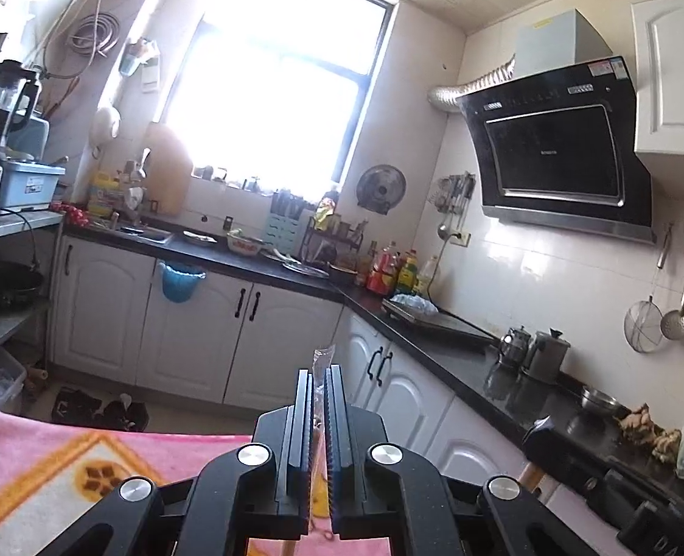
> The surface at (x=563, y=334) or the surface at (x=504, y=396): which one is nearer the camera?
surface at (x=504, y=396)
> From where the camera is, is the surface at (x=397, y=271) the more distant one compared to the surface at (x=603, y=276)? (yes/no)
yes
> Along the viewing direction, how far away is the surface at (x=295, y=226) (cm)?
204.4
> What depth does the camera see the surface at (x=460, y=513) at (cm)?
6.4
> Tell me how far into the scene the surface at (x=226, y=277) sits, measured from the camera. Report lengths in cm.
144.5
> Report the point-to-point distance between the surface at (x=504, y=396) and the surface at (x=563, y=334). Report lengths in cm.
55.1
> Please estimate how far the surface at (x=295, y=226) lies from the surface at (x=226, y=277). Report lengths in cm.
69.3
